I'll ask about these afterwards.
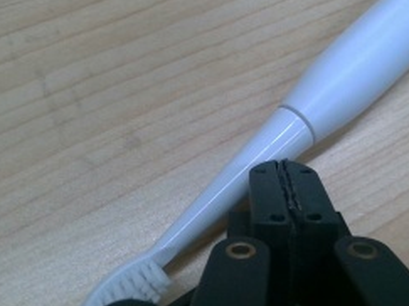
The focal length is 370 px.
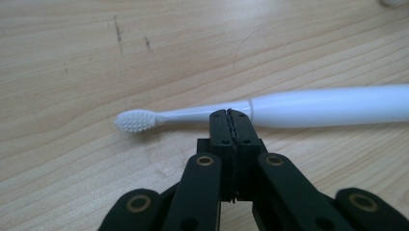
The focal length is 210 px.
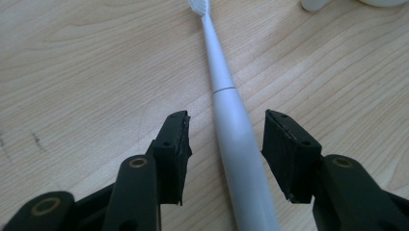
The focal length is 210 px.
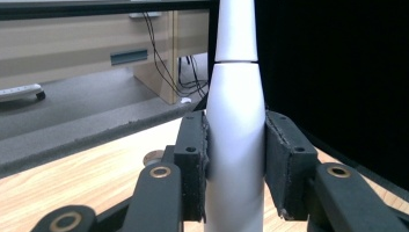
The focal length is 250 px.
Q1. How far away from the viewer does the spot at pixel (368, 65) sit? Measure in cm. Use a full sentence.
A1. From the viewpoint of this photo, the spot at pixel (368, 65) is 53.4 cm away.

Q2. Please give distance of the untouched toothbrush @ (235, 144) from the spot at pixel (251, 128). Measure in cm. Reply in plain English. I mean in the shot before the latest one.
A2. Straight-line distance, the untouched toothbrush @ (235, 144) to the spot at pixel (251, 128): 1.6 cm.

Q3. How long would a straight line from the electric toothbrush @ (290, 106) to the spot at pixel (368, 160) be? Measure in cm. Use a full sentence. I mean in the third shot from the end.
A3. Going straight from the electric toothbrush @ (290, 106) to the spot at pixel (368, 160) covers 6.5 cm.

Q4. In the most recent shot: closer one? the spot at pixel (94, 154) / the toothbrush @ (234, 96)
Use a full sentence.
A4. Of the spot at pixel (94, 154) and the toothbrush @ (234, 96), nearest the camera position is the toothbrush @ (234, 96).

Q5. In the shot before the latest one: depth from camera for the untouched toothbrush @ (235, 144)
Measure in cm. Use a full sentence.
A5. Relative to the camera, the untouched toothbrush @ (235, 144) sits at a depth of 13.0 cm.

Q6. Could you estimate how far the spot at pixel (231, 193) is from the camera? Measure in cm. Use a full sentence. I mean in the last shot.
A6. Looking through the camera, the spot at pixel (231, 193) is about 9.4 cm away.

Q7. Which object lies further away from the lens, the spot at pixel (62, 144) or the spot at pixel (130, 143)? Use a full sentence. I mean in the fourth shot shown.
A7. Measured from the camera, the farther of the spot at pixel (62, 144) and the spot at pixel (130, 143) is the spot at pixel (62, 144).

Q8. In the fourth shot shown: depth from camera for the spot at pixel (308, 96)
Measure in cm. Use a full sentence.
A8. In camera coordinates, the spot at pixel (308, 96) has a depth of 67.5 cm.

